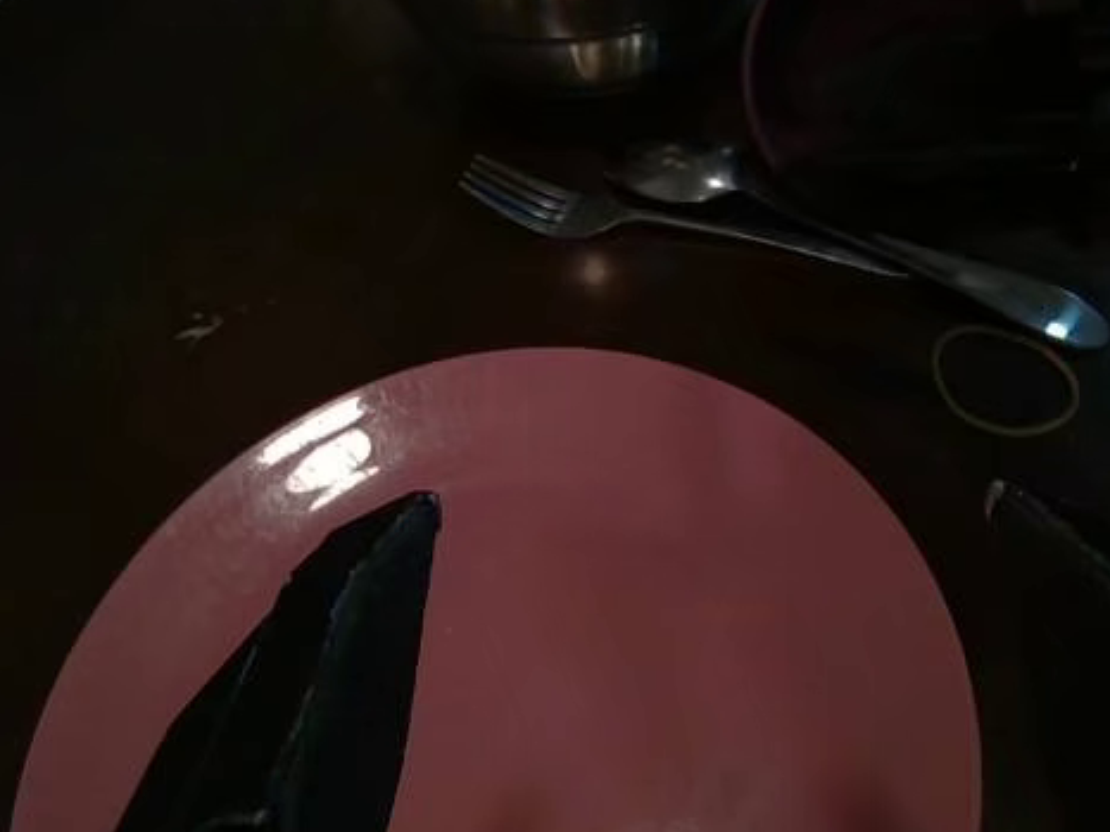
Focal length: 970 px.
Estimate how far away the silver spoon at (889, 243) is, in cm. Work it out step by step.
Actual span ≈ 17.3 cm
Endpoints: (630, 150), (1107, 322)
Span in pixels = √((1107 − 630)² + (322 − 150)²) = 507 px
Distance = focal length × actual span ÷ span in pixels = 970 × 17.3 ÷ 507 = 33.1 cm
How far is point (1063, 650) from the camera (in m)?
0.09
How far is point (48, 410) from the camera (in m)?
0.31
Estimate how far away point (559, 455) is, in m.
0.27
